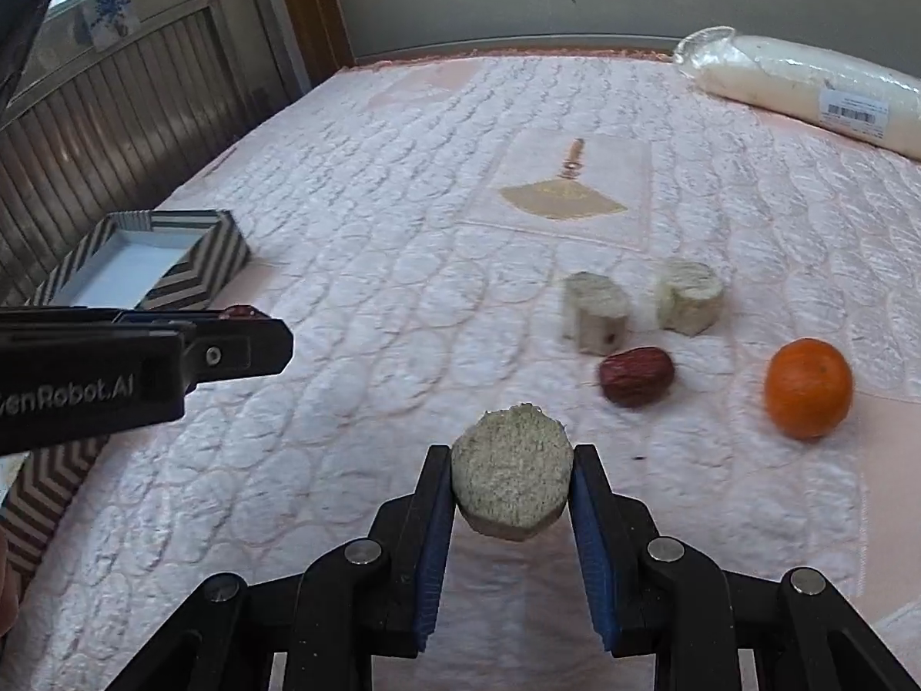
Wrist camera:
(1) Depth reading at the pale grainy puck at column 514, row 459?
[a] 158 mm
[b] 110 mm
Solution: b
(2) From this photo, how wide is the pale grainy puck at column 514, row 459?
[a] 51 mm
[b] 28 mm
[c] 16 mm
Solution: b
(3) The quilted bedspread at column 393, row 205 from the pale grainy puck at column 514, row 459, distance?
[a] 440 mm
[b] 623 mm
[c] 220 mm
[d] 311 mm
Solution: c
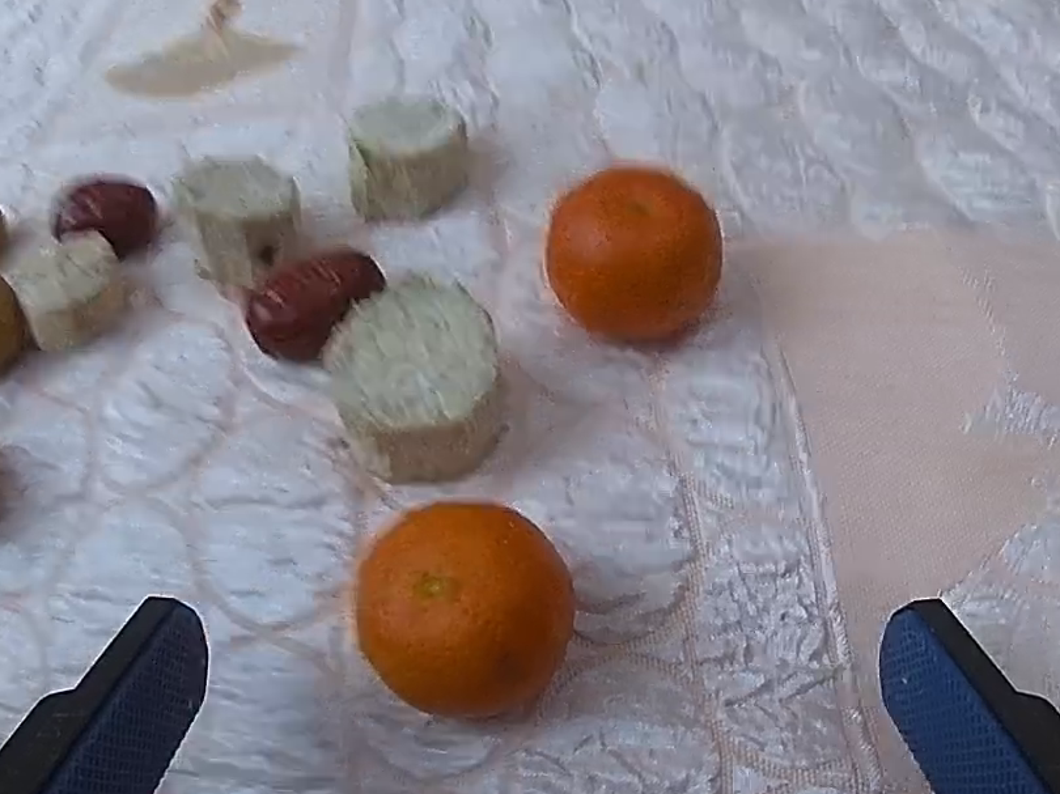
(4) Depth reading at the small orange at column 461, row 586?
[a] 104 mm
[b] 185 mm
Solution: a
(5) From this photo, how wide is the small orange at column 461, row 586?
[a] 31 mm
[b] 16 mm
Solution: a
